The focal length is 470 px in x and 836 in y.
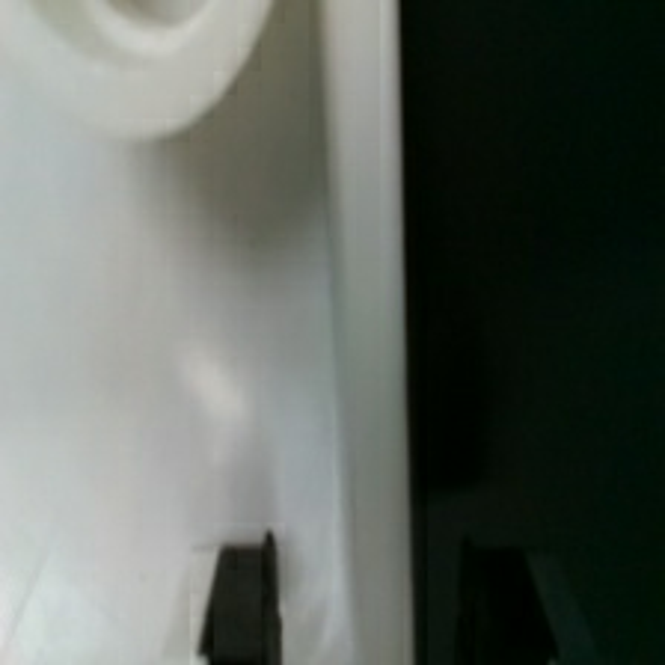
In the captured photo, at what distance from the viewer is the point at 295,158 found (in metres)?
0.07

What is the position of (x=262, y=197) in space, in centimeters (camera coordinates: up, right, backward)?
(1.2, -1.3, -8.0)

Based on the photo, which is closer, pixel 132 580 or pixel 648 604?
pixel 132 580

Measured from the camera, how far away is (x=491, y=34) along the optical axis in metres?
0.07

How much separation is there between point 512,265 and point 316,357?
0.112 ft

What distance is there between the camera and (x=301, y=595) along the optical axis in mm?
85

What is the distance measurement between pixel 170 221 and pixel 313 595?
4.5 centimetres

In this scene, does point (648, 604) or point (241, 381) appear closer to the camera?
point (241, 381)

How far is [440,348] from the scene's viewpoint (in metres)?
0.08

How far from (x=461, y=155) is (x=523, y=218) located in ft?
0.04

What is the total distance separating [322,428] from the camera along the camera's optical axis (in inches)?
3.12

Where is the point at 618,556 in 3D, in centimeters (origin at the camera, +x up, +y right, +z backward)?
(-2.9, 6.2, -10.4)

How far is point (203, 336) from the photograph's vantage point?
84mm

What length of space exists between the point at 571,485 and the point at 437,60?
0.05 metres

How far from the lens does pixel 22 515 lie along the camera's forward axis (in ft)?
0.28

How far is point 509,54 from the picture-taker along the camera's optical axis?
7.2 centimetres

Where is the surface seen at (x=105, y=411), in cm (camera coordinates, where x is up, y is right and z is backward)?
(-0.8, -4.2, -8.5)

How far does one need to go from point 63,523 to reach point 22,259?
0.03m

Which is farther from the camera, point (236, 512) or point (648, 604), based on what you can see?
point (648, 604)

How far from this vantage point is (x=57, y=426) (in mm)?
84

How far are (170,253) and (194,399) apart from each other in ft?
0.05
